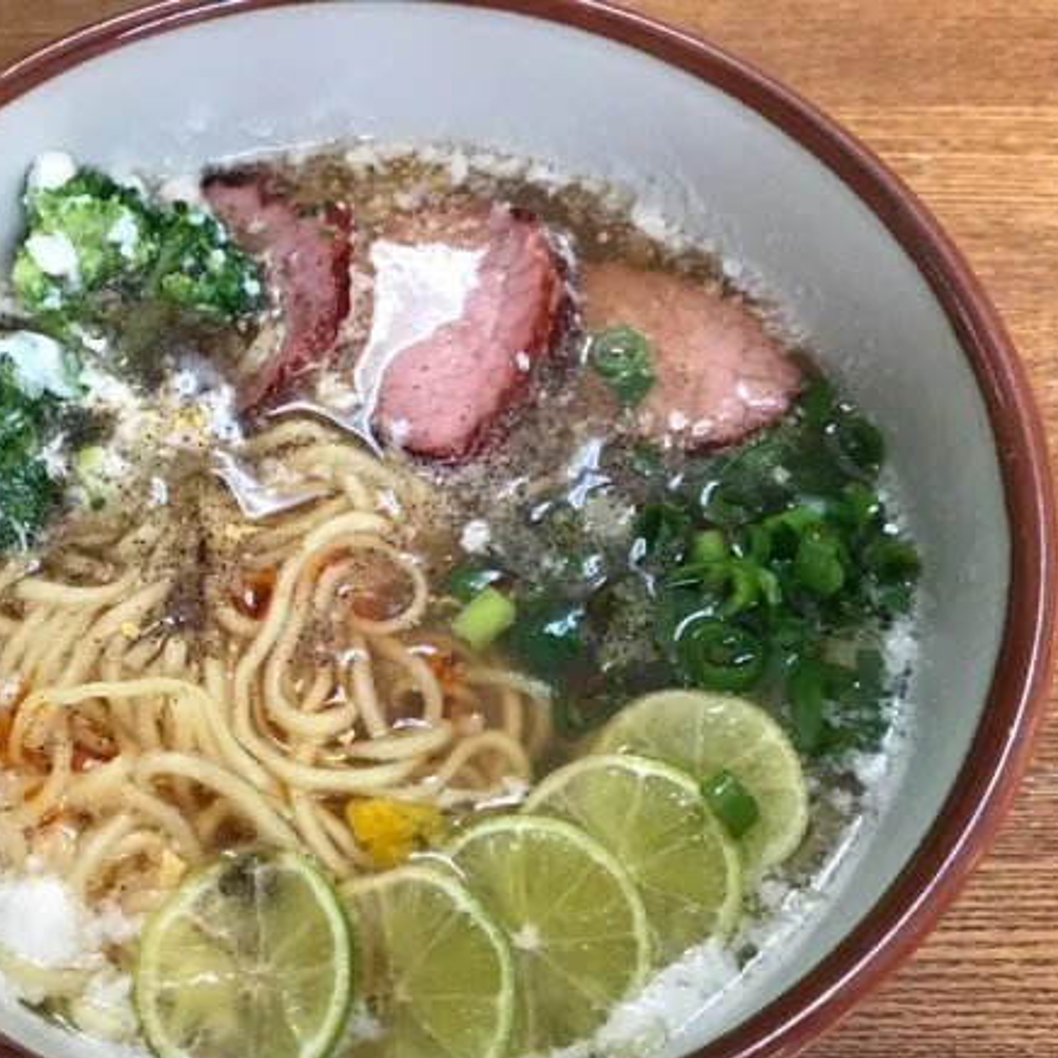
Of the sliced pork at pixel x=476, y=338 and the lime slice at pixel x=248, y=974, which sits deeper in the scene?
sliced pork

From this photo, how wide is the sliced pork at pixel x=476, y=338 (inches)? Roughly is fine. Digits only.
1

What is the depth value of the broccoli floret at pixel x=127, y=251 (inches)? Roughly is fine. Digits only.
14

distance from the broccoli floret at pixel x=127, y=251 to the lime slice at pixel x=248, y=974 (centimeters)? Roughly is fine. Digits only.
13

